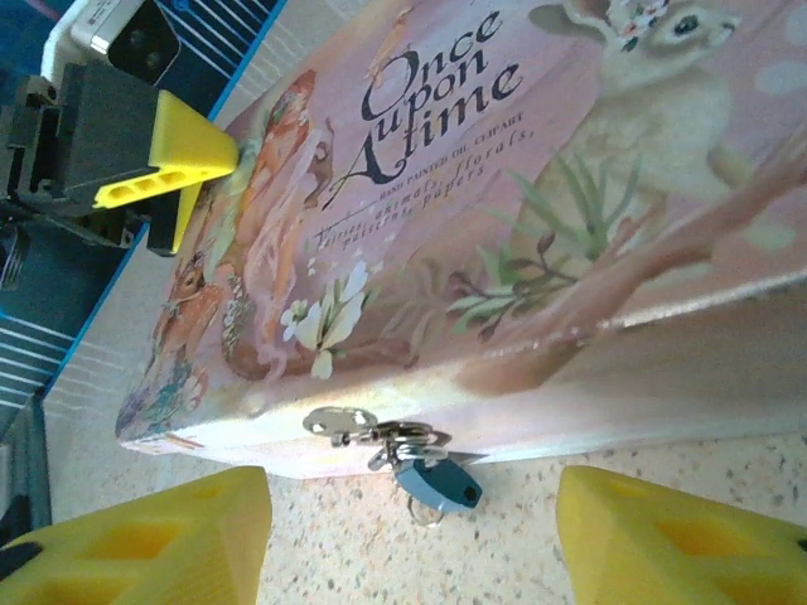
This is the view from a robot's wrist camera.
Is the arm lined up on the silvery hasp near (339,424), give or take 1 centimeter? Nope.
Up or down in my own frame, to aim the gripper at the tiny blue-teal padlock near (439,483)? You'd move down.
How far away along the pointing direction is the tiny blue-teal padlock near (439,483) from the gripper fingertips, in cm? The tiny blue-teal padlock near (439,483): 5.0 centimeters.
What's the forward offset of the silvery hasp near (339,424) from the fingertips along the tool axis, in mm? Around 35 millimeters to go.
